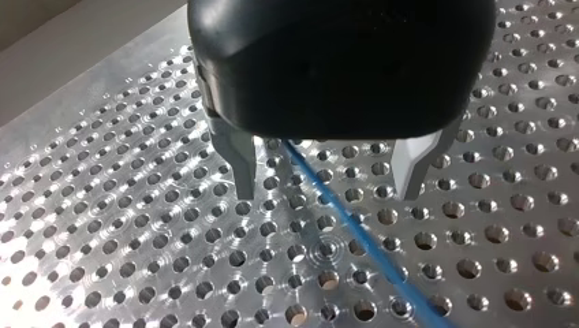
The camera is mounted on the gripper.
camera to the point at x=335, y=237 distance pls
About 19.0 cm
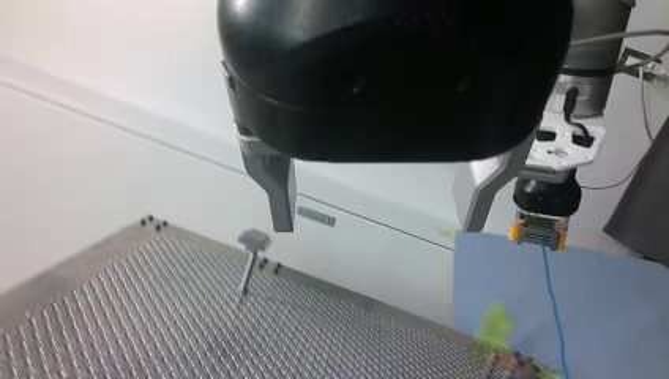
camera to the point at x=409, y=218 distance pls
About 151.4 cm
